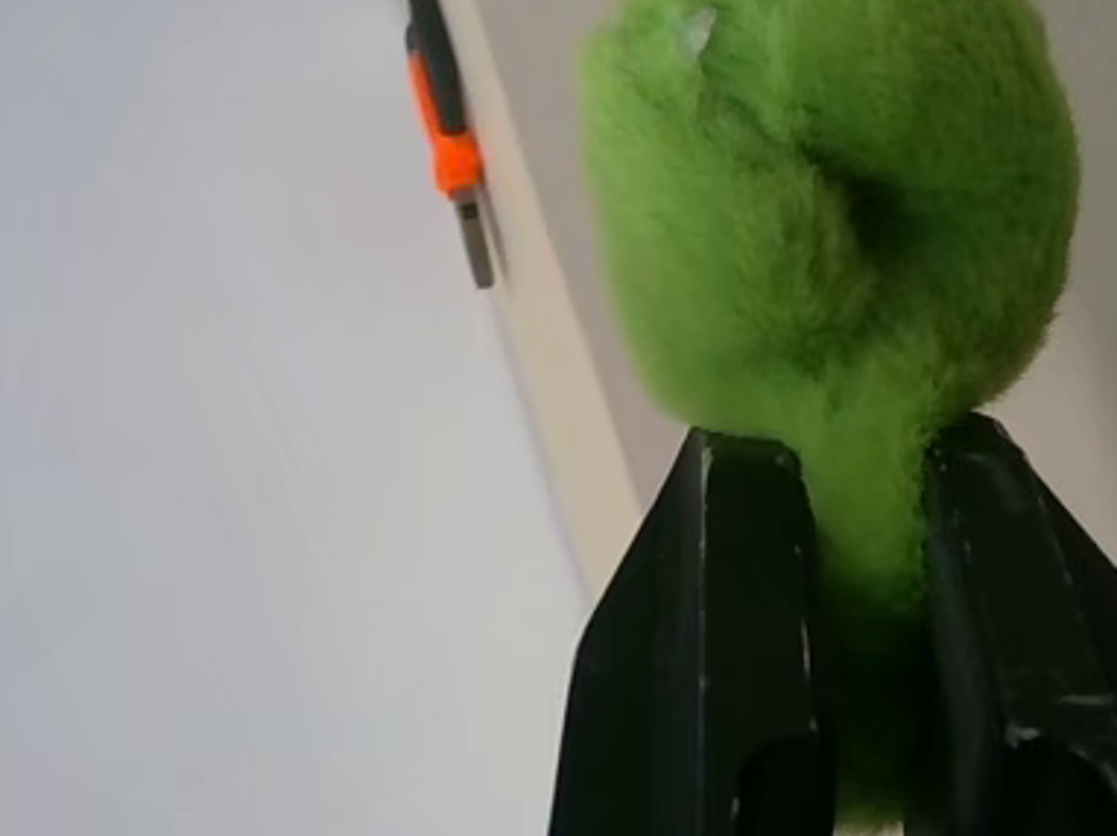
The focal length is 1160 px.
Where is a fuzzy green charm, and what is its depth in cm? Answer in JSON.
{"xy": [834, 153], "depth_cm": 7.9}
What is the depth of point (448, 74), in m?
0.528
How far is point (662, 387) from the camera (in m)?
0.087
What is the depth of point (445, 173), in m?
0.532
